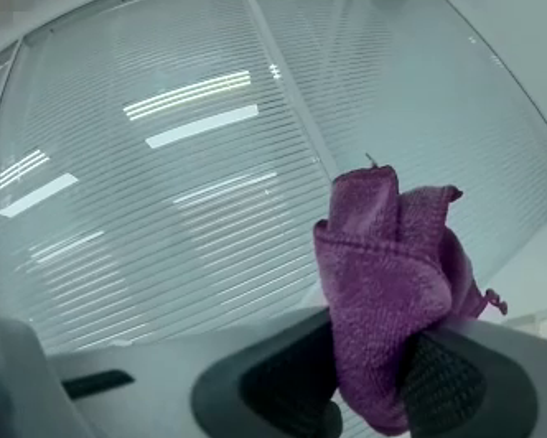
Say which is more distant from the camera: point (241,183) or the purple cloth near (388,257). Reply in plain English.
Point (241,183), I'd say.
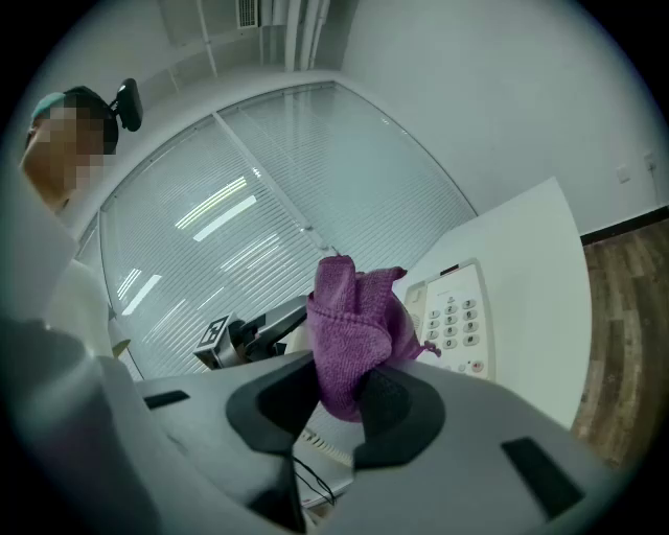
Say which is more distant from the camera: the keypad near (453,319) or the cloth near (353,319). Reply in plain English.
The keypad, I'd say.
